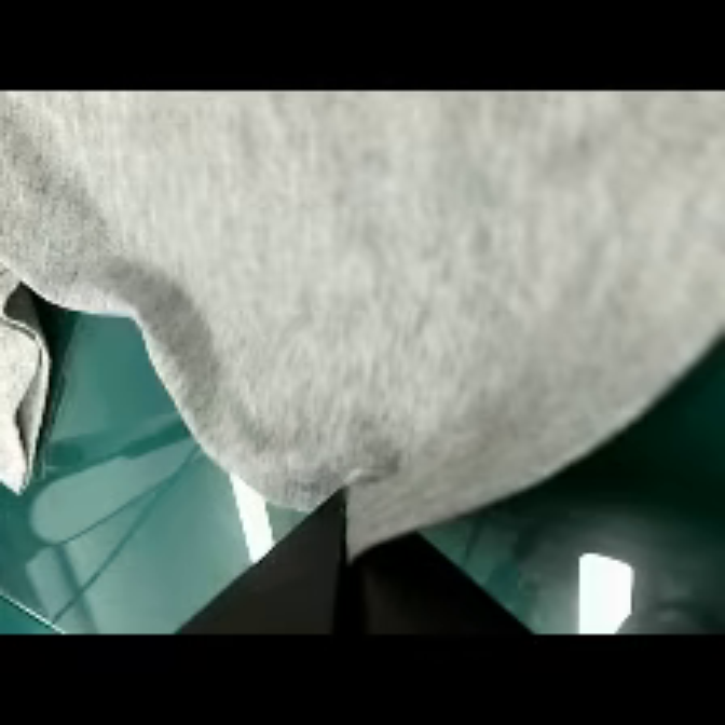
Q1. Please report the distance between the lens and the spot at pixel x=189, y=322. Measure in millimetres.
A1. 178 mm

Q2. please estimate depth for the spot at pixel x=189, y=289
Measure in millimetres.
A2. 177 mm

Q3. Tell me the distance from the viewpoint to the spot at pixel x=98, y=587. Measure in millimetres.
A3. 310 mm

